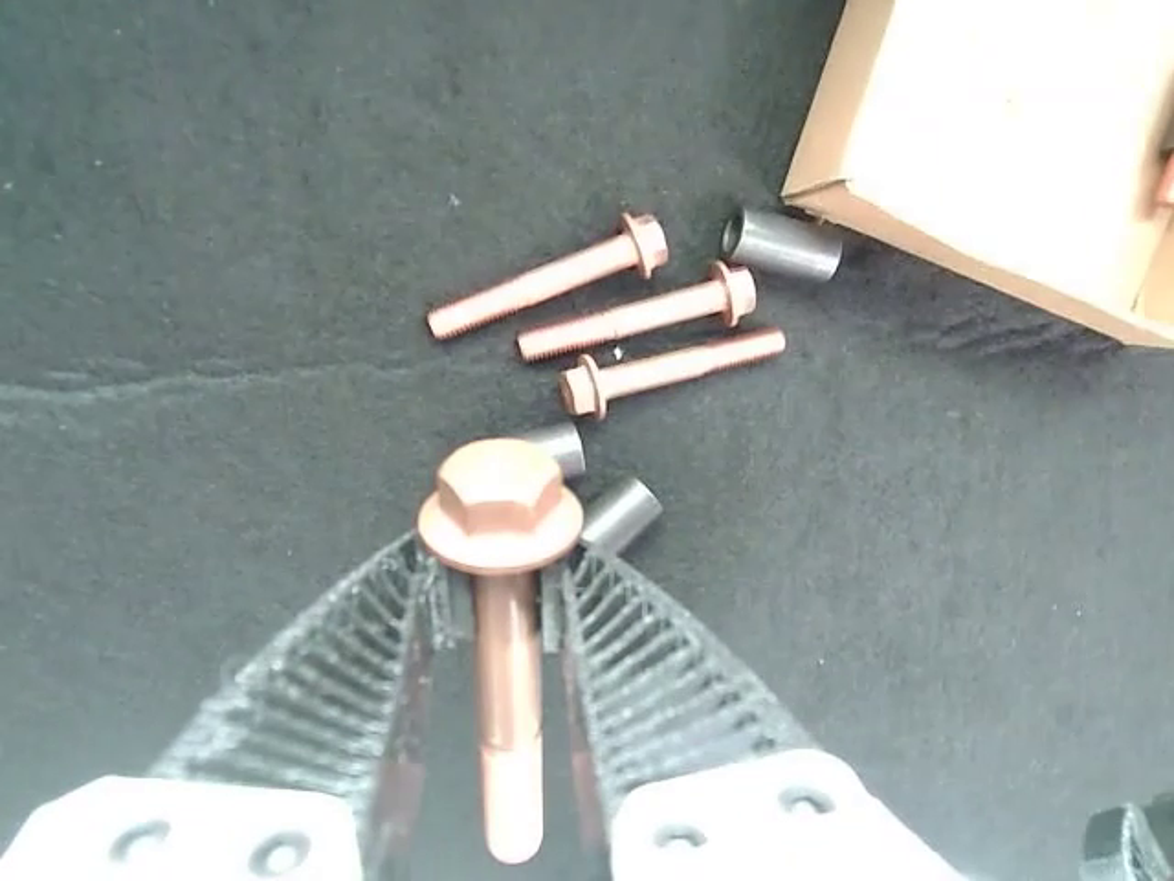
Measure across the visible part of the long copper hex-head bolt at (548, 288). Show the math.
True span ≈ 6.8 cm
Edges: (452, 337), (662, 232)
Span in the image = √((662 - 452)² + (337 - 232)²) = 235 px
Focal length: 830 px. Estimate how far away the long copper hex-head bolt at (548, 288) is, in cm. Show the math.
Depth = focal length · true span / span in the image = 830 · 6.8 / 235 = 24.0 cm
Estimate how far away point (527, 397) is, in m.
0.248
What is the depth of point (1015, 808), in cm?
29.6
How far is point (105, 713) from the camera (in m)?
0.243
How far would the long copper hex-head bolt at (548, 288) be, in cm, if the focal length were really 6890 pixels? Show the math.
Depth = focal length · true span / span in the image = 6890 · 6.8 / 235 = 199.4 cm
